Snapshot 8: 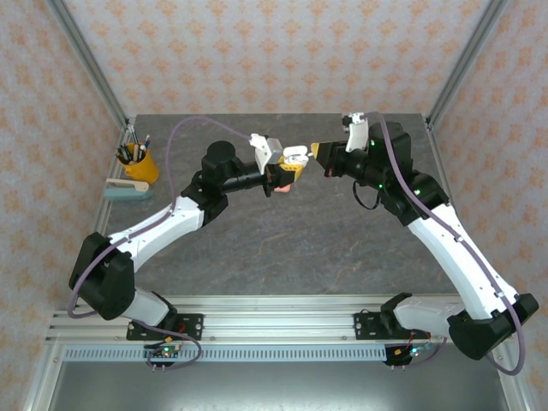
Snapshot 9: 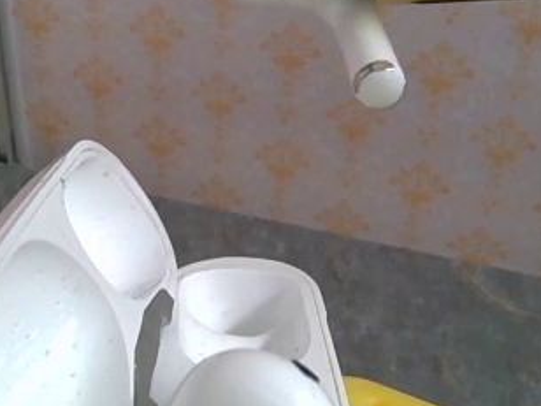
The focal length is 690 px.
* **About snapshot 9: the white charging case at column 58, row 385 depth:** 59mm.
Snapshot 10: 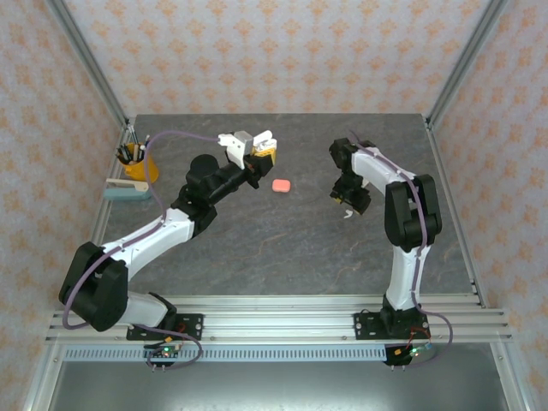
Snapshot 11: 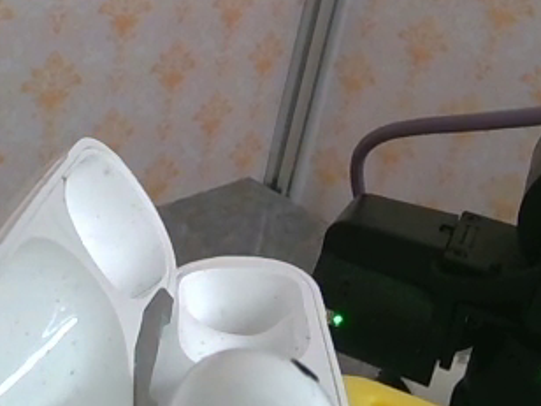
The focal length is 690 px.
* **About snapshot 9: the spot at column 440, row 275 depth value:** 641mm.
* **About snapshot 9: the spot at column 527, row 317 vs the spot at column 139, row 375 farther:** The spot at column 527, row 317.
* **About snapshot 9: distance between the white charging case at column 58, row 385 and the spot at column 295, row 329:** 36mm.
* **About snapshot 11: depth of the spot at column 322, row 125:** 853mm.
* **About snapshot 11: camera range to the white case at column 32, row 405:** 54mm.
